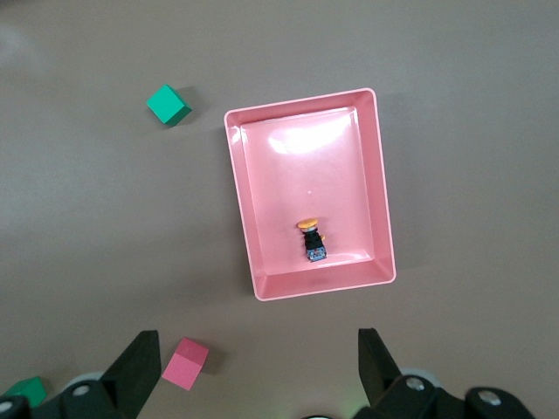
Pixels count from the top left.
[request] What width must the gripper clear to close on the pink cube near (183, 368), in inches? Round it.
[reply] About 2 in, judging by the image.
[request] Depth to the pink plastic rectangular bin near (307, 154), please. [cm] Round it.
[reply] Depth: 64 cm.
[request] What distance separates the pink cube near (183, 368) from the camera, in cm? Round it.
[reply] The pink cube near (183, 368) sits about 64 cm away.
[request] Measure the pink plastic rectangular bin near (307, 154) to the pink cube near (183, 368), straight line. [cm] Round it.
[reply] Looks like 47 cm.
